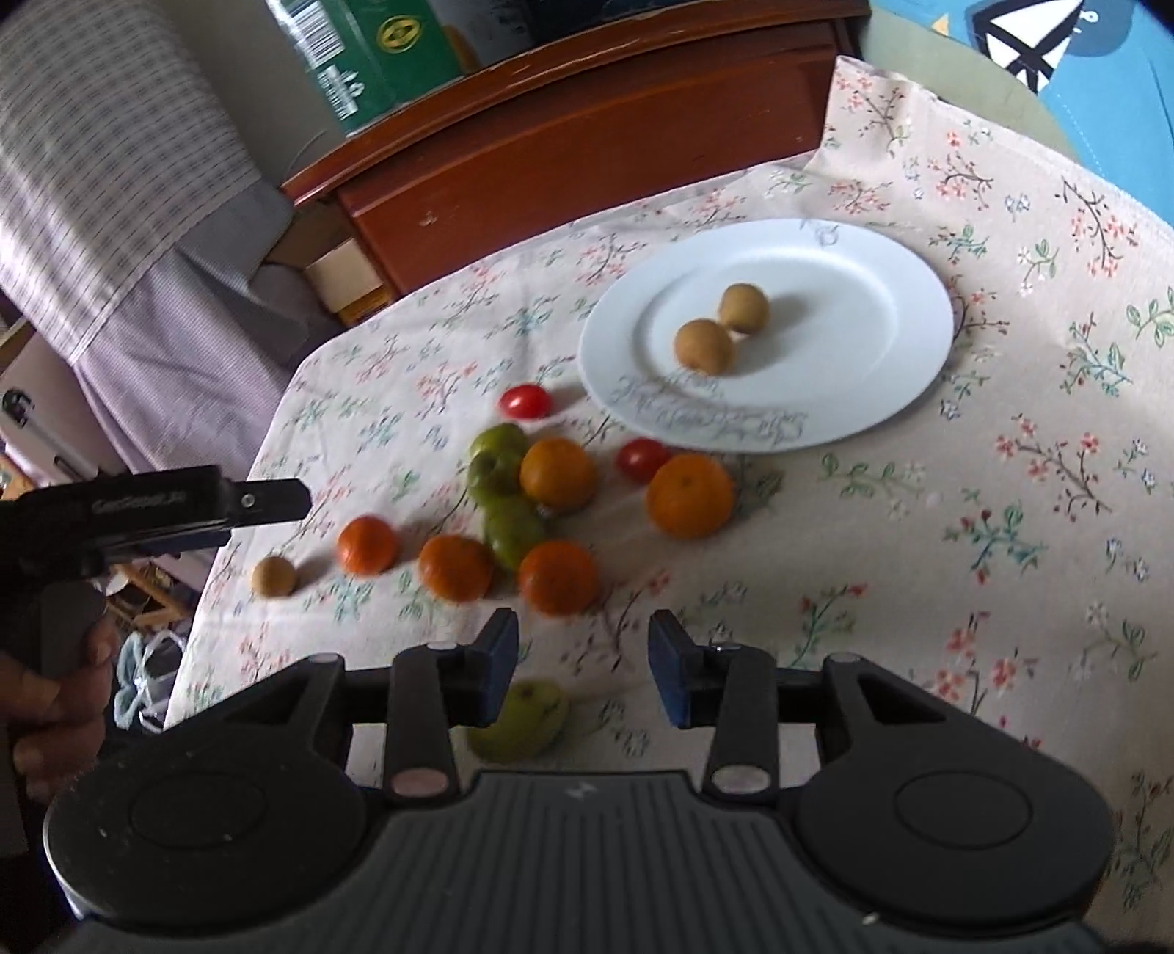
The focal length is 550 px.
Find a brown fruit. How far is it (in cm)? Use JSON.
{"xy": [274, 577], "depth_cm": 28.0}
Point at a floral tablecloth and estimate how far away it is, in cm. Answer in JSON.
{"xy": [990, 478], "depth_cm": 17.5}
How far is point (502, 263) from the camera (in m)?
0.437
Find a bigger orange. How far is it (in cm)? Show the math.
Pixel: (690, 495)
Edge pixels: (645, 496), (736, 496)
Size in pixels = 736 - 645 = 91 px
Physical size: about 3.5 cm
Depth = focal length * physical size / size in pixels = 550 * 3.5 / 91 = 21.2 cm
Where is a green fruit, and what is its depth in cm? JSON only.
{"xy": [525, 722], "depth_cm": 16.8}
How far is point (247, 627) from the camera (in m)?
0.286
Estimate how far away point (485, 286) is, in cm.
42.8
